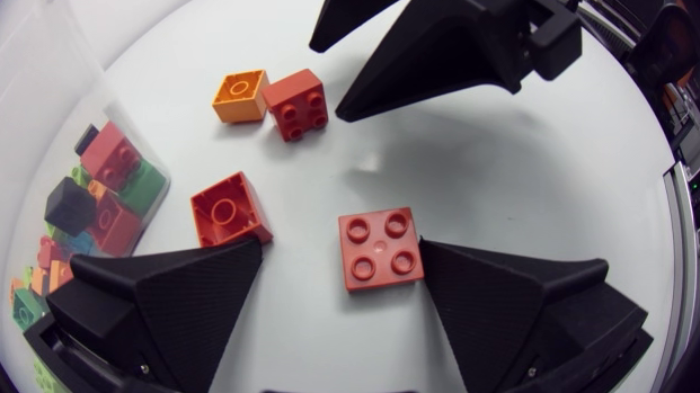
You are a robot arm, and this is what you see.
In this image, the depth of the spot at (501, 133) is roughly 14.7 centimeters.
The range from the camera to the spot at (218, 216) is 11.0 centimeters.
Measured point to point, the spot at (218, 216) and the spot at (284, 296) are 4.9 centimeters apart.
